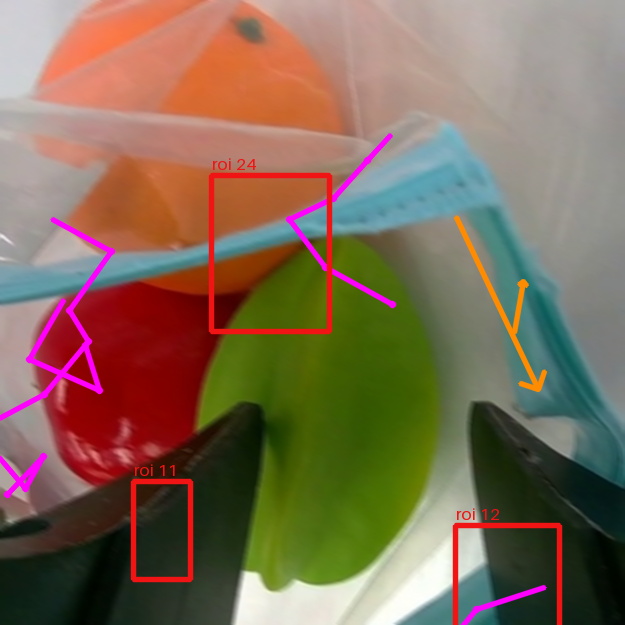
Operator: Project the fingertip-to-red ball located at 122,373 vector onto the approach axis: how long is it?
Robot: Approx. 1.0 cm.
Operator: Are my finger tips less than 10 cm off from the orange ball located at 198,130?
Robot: Yes.
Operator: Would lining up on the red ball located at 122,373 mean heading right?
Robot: No.
